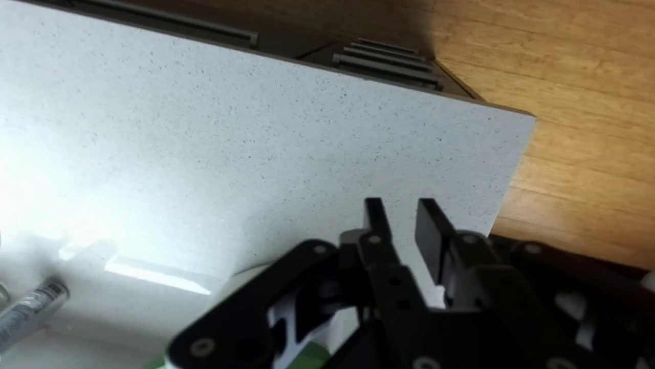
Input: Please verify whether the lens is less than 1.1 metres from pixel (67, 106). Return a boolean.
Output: True
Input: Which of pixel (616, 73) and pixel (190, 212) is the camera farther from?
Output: Pixel (616, 73), I'd say.
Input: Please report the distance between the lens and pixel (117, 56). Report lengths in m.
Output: Estimated at 0.534 metres.
